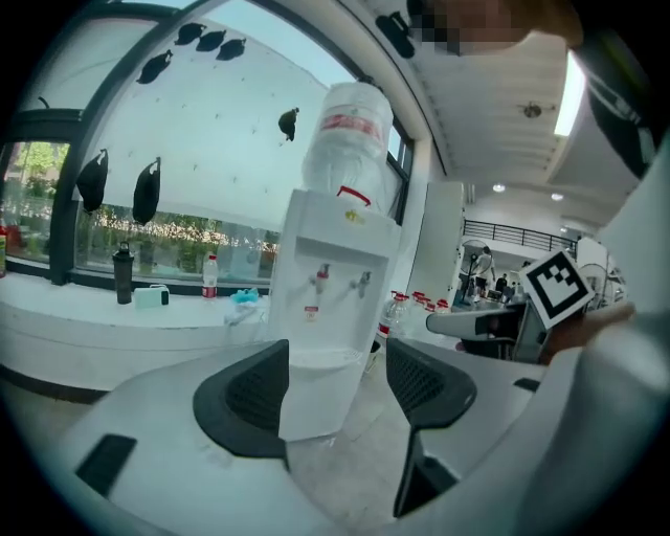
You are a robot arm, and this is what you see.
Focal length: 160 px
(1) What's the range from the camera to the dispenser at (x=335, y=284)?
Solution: Looks like 0.395 m.
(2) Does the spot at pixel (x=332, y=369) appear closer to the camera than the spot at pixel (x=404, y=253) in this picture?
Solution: yep
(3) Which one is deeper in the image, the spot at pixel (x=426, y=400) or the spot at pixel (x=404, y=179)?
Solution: My answer is the spot at pixel (x=404, y=179).
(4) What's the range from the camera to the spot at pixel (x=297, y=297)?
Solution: I'd estimate 0.356 m.
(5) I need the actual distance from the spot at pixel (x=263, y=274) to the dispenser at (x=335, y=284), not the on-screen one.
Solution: Approximately 0.703 m.
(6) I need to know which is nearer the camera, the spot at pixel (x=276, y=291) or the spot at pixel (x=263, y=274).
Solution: The spot at pixel (x=276, y=291) is in front.
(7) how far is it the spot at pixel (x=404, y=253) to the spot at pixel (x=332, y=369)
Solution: 1.693 m
